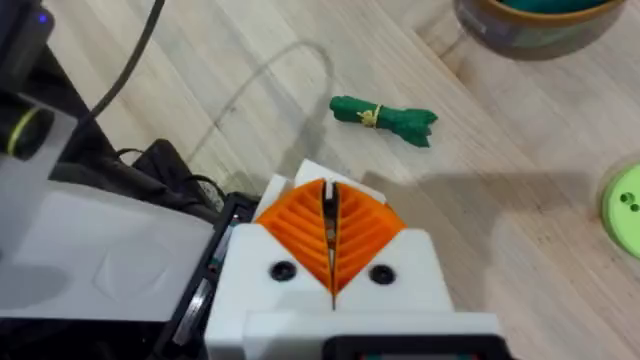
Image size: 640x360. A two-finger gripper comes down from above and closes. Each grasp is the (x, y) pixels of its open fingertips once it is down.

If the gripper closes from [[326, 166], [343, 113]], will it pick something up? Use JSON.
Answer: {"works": false, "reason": "finger_hits_object"}

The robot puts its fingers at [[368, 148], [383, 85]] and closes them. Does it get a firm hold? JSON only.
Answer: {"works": true}

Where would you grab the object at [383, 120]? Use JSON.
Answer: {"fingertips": [[377, 139], [387, 97]]}

